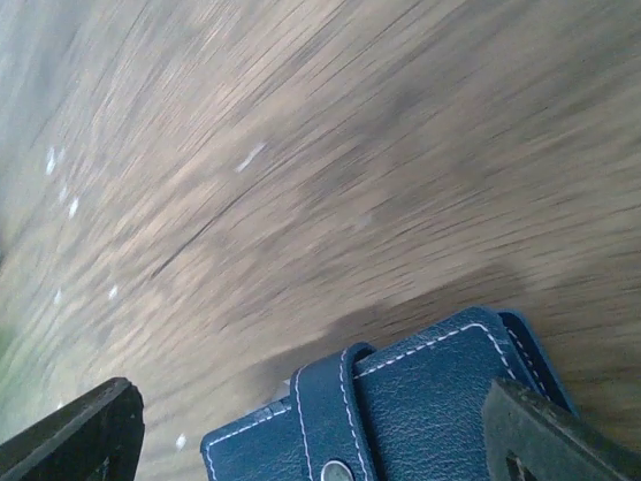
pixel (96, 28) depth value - 23cm.
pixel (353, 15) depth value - 13cm.
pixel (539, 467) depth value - 7cm.
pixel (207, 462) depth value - 14cm.
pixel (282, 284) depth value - 15cm.
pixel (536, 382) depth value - 10cm.
